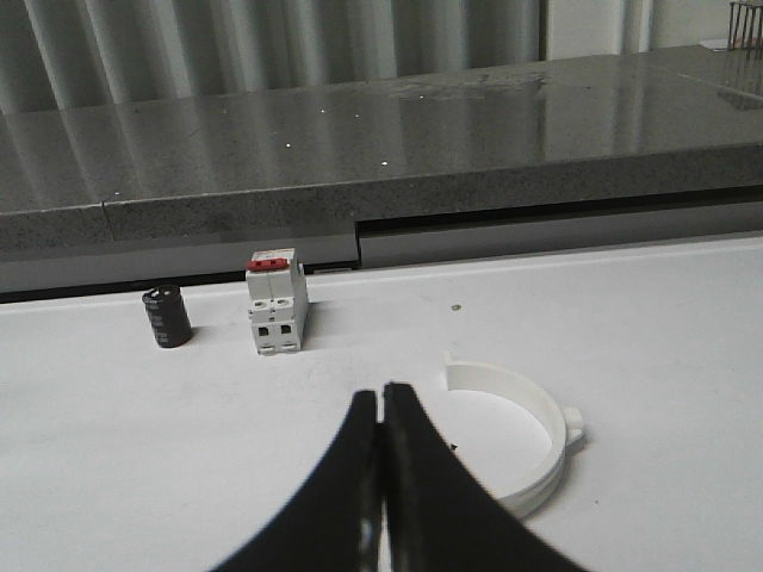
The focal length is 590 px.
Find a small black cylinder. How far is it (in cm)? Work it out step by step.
Location: (165, 309)
Opposite edges: (158, 286), (178, 346)
Size in the image = sqrt((178 - 158)^2 + (346 - 286)^2) = 63 px
True size ≈ 5.2 cm
Depth = focal length * true size / size in the image = 590 * 5.2 / 63 = 48.7 cm
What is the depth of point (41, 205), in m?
0.557
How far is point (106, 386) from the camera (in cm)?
45.6
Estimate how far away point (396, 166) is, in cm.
56.1
